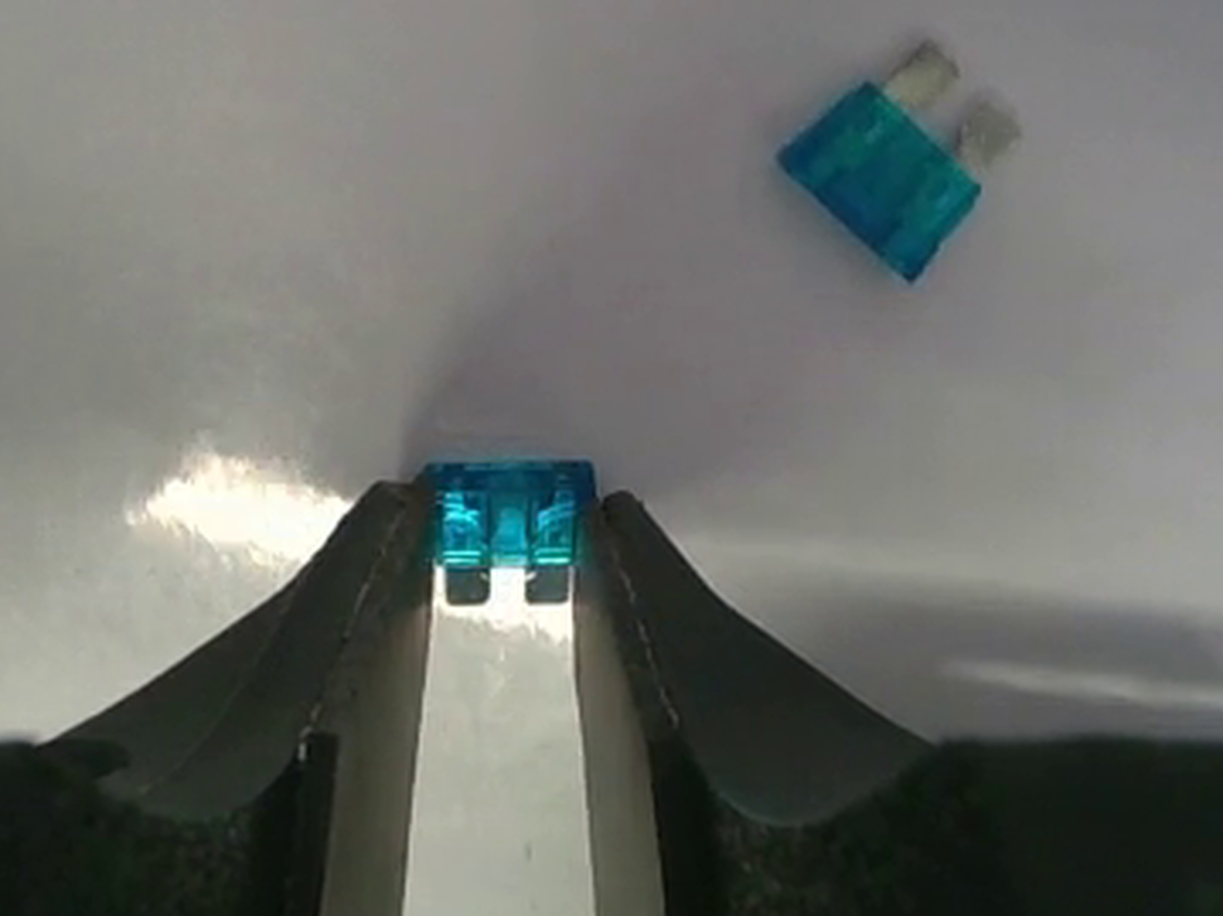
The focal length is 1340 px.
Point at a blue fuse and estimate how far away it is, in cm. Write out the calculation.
Position in the image: (870, 161)
Endpoints: (846, 95), (969, 207)
Size in the image = √((969 − 846)² + (207 − 95)²) = 166 px
True size ≈ 1.7 cm
Depth = focal length × true size / size in the image = 1340 × 1.7 / 166 = 13.7 cm
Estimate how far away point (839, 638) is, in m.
0.16
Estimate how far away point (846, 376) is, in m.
0.15
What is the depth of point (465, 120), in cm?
13.5
